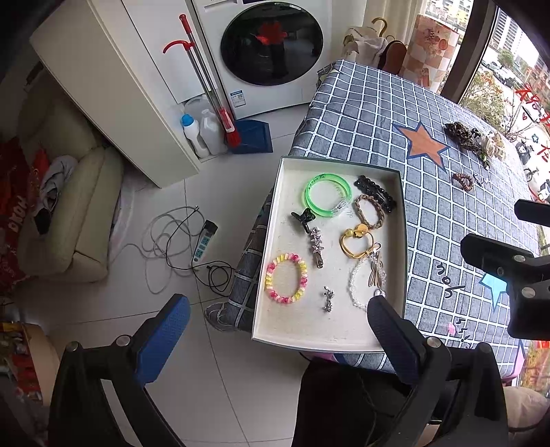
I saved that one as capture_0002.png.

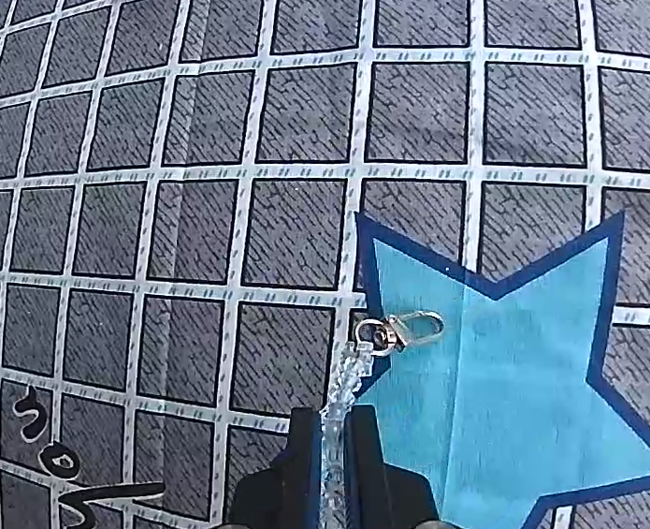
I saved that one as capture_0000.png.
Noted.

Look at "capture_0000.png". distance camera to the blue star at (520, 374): 17.0 cm
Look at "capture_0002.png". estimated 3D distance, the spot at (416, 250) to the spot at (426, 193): 12.4 cm
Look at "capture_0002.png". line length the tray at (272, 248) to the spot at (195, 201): 84.5 cm
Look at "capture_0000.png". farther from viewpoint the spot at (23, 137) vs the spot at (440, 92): The spot at (23, 137)
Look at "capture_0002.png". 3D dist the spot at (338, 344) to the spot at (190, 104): 125.4 cm
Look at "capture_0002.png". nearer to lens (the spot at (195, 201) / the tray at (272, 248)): The tray at (272, 248)
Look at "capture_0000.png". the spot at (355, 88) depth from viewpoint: 19.6 cm
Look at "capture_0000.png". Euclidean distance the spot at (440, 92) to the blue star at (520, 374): 9.7 cm
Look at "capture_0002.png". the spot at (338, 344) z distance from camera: 27.4 cm
